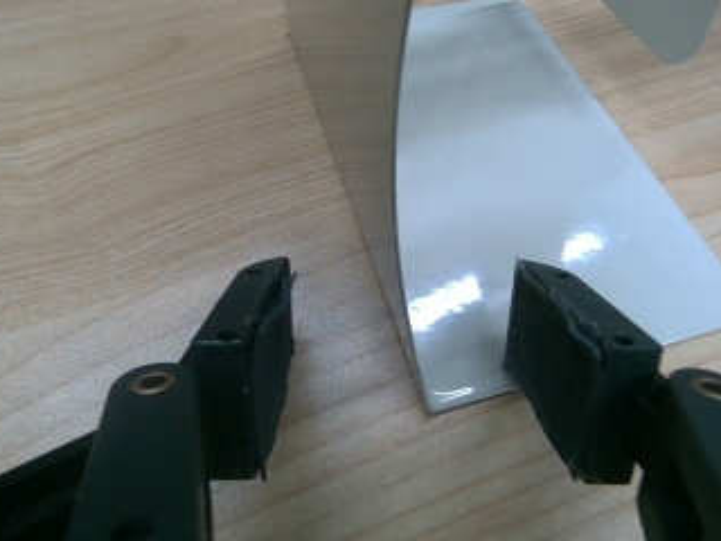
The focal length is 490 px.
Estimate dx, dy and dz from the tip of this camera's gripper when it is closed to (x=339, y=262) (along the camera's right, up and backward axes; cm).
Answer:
(-1.3, 1.0, -0.8)

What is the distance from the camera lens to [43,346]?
10.7 centimetres

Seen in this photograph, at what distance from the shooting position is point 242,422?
69 millimetres

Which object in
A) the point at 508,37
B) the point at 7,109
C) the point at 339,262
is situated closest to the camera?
the point at 339,262

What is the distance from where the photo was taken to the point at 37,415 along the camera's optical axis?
0.100 meters

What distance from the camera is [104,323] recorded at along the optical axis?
0.364ft

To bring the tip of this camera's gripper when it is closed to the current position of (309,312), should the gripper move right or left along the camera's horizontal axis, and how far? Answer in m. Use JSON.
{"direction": "left", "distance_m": 0.020}

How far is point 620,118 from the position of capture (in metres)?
0.153

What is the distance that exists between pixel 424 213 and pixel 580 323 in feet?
0.213

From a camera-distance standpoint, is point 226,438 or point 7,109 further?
point 7,109

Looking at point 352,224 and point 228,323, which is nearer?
point 228,323

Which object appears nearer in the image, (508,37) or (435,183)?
(435,183)

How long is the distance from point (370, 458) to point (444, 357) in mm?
27

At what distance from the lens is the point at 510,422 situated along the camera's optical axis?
10.3 cm

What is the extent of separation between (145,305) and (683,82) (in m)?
0.180

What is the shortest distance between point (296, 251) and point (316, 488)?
55mm

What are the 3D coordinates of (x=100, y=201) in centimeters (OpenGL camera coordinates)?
(-6.9, 1.8, -12.9)

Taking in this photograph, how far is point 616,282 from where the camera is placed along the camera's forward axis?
0.399 feet

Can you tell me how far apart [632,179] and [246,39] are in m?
0.131

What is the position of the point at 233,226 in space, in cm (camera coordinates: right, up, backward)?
(-3.3, 1.1, -12.6)

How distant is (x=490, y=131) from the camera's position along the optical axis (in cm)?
14.7

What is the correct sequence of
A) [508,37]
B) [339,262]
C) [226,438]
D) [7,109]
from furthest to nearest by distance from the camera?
[508,37], [7,109], [339,262], [226,438]

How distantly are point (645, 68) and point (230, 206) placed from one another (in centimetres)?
14.5

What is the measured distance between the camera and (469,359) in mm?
110

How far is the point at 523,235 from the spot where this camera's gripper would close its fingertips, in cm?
4.1

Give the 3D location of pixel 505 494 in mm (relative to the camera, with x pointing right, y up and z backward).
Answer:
(28, -44, -96)

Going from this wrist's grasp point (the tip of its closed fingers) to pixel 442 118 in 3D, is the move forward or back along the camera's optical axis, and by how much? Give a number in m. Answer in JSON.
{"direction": "forward", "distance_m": 0.036}
